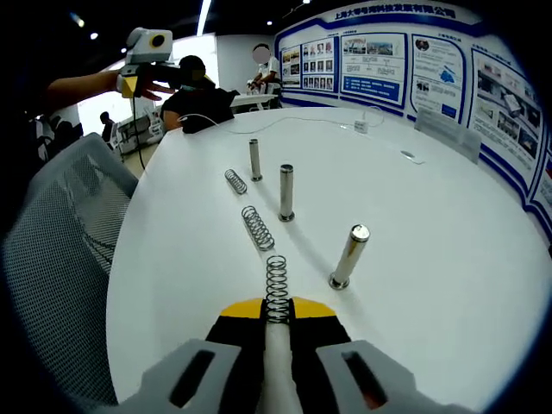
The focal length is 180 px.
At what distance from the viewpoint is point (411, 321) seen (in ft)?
0.309

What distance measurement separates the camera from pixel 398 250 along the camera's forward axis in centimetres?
15.0

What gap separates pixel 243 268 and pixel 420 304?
0.156 m

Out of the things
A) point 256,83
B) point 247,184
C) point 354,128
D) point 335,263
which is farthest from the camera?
point 256,83

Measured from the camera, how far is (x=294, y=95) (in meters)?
3.506

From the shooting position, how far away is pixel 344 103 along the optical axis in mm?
2388

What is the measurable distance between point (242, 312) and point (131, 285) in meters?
0.127

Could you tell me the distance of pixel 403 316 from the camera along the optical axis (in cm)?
10.0

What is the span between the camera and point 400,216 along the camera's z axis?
0.186 metres

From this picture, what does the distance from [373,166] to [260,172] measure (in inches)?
7.97

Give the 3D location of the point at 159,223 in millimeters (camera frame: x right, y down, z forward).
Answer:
(-147, 13, 188)

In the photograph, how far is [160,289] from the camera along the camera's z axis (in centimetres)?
12.3

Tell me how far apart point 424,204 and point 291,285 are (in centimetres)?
22.7

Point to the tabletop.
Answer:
(448, 260)

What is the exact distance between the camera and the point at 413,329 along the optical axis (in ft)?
0.290

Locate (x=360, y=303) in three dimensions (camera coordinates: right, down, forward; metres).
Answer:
(0.061, 0.068, 0.115)

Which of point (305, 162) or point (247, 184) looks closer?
point (247, 184)

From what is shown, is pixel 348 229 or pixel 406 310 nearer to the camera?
pixel 406 310
